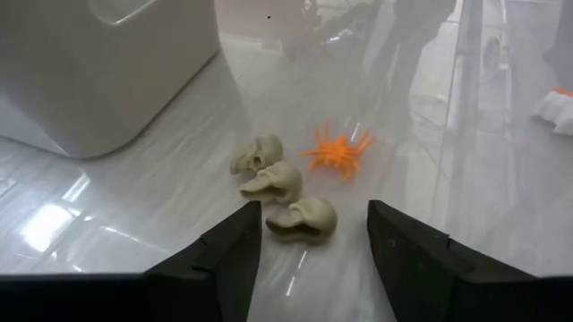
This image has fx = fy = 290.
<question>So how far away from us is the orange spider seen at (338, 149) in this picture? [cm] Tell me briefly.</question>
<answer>The distance between the lens and the orange spider seen at (338, 149) is 13.1 cm.</answer>
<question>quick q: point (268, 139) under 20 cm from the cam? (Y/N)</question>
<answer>Y</answer>
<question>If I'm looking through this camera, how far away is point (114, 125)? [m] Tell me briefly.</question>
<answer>In camera coordinates, point (114, 125) has a depth of 0.132 m.</answer>
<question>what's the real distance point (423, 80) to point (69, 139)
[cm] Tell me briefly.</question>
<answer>The estimated distance from point (69, 139) to point (423, 80) is 17.8 cm.</answer>
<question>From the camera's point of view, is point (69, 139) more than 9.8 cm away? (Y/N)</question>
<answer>Y</answer>
